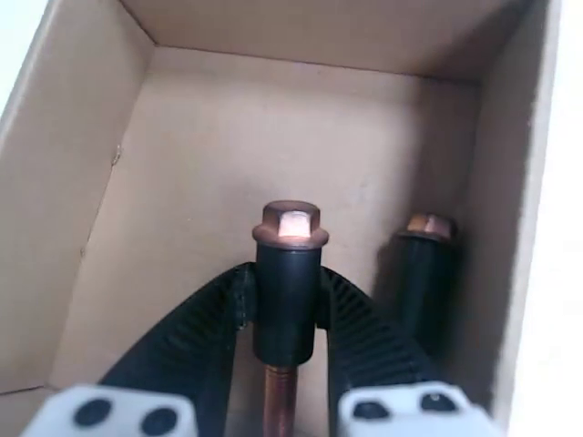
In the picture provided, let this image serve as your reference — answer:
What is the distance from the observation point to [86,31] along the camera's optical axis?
151 millimetres

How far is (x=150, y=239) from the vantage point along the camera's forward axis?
0.559ft

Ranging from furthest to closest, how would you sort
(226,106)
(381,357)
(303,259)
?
(226,106)
(303,259)
(381,357)

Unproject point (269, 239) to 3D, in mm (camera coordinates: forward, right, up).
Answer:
(121, -9, -6)

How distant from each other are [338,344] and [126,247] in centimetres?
11.1

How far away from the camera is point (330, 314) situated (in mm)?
112

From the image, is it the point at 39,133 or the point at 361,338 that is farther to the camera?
the point at 39,133

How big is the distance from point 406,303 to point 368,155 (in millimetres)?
61

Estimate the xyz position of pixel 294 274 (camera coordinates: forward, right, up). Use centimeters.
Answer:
(12.2, -0.1, -1.7)

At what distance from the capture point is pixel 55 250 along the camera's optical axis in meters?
0.155

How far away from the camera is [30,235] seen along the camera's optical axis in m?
0.143

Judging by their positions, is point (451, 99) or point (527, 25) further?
point (451, 99)

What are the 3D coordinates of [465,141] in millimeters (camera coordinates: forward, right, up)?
(156, 63, 29)

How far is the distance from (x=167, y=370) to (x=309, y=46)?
0.126m

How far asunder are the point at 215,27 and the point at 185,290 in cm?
10.4

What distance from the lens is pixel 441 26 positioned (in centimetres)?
13.4

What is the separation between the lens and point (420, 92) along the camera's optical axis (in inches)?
6.47

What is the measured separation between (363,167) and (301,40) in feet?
0.176

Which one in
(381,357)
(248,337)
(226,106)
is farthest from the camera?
(226,106)

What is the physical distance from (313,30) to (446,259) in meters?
0.094

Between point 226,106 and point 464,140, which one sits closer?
point 464,140

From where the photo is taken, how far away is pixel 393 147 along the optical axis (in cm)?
16.2

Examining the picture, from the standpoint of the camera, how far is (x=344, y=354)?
9.3 centimetres
